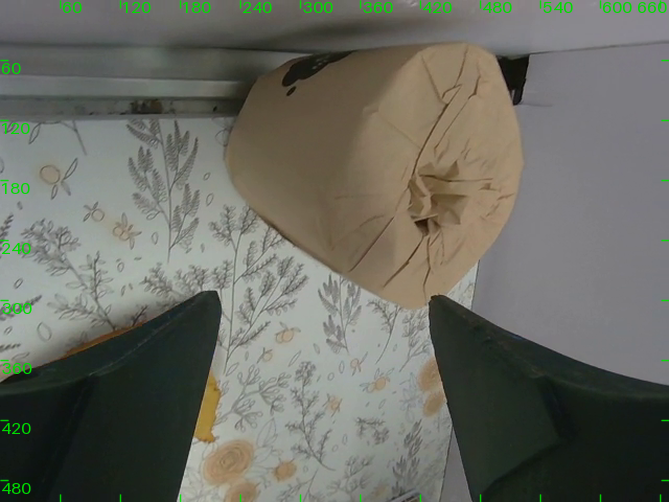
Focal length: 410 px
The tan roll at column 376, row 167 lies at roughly 0.150 m from the camera.
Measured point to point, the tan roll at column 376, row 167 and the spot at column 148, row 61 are 0.139 m apart.
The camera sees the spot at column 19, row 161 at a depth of 0.186 m.
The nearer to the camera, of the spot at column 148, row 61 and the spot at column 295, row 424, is the spot at column 148, row 61.
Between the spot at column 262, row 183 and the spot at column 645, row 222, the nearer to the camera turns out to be the spot at column 262, row 183.
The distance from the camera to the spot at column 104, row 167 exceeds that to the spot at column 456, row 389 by 0.085 m.
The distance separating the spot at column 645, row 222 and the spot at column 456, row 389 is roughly 0.241 m.
